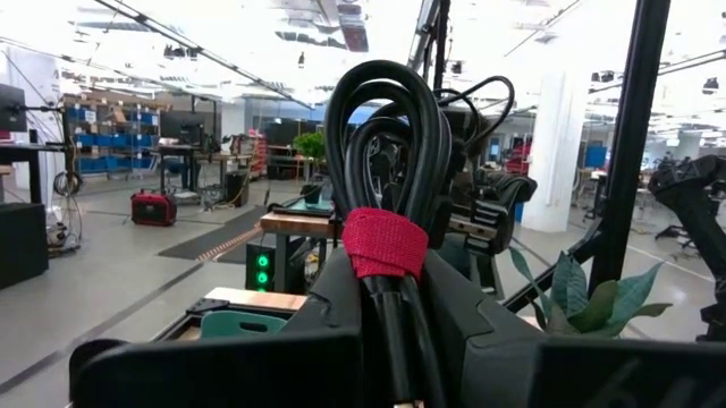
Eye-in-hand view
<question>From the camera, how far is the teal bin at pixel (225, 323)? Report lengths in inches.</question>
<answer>~22.3 inches</answer>
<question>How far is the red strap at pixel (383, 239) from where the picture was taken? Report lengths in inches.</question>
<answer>~3.7 inches</answer>
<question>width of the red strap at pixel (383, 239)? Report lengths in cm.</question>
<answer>~2.2 centimeters</answer>
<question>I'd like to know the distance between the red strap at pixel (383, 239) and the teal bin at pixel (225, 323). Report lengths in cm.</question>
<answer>~55.0 centimeters</answer>
